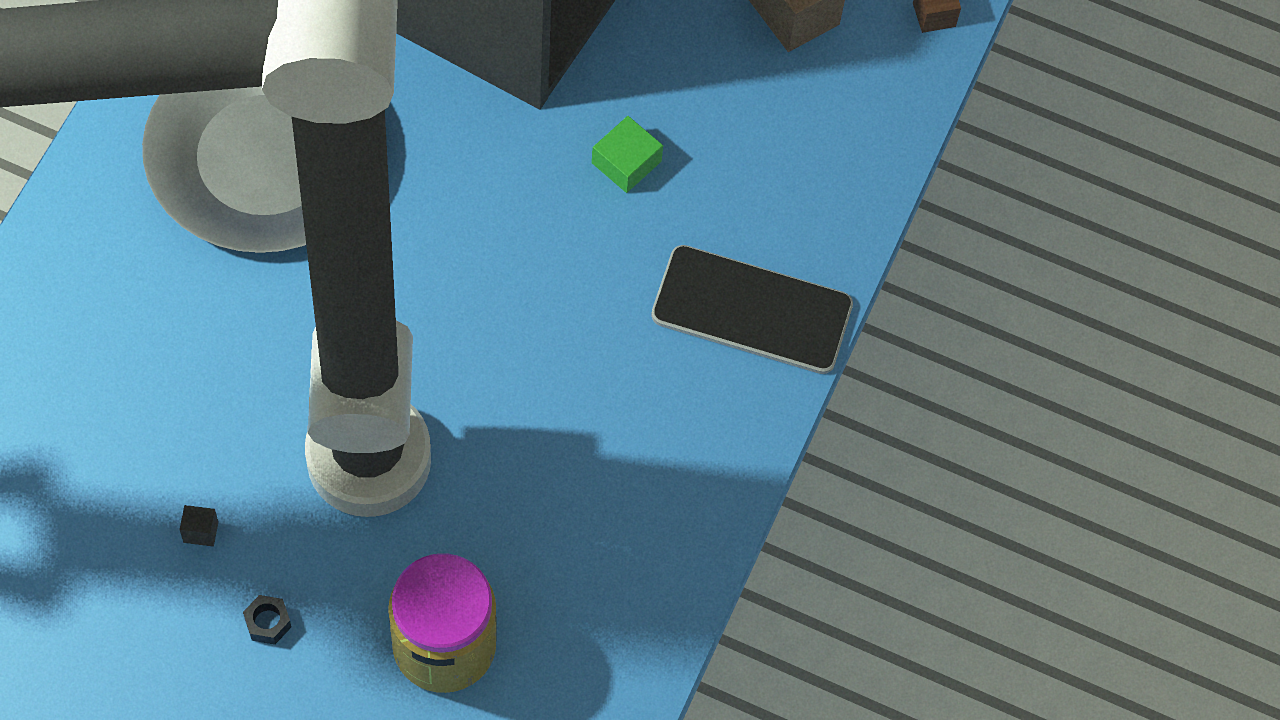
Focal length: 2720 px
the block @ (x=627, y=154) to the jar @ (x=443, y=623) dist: 0.5 m
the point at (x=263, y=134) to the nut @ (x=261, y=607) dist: 0.4 m
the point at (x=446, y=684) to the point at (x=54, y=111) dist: 1.4 m
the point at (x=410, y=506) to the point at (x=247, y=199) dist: 0.3 m
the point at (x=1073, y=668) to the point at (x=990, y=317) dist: 0.4 m
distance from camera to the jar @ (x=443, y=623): 2.0 m
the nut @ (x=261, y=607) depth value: 2.1 m
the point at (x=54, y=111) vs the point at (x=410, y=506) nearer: the point at (x=410, y=506)
